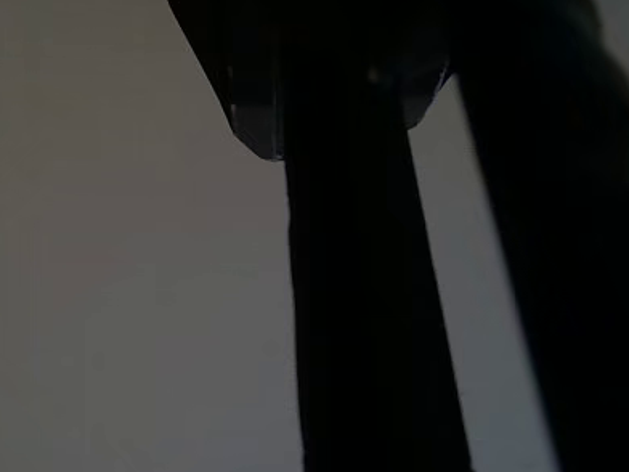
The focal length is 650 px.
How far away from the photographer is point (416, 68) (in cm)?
6.5

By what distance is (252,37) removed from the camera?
68mm

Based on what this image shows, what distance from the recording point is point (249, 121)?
0.079 m

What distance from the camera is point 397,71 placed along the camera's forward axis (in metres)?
0.063
